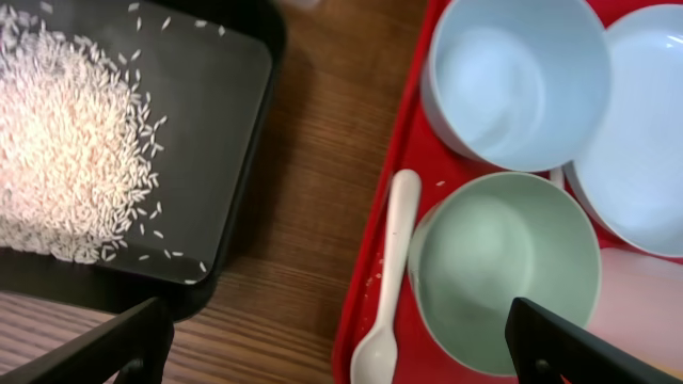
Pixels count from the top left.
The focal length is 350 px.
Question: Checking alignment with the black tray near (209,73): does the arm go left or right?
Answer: left

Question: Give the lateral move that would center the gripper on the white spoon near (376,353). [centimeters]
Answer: 2.3 cm to the right

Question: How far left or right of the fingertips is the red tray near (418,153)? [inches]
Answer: 2.1 in to the right

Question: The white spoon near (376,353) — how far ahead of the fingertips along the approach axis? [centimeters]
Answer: 8.9 cm

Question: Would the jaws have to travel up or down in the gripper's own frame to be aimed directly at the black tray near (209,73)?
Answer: up

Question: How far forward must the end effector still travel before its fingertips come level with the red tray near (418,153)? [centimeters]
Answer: 15.7 cm

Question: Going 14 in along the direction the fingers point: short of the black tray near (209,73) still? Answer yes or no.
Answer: no

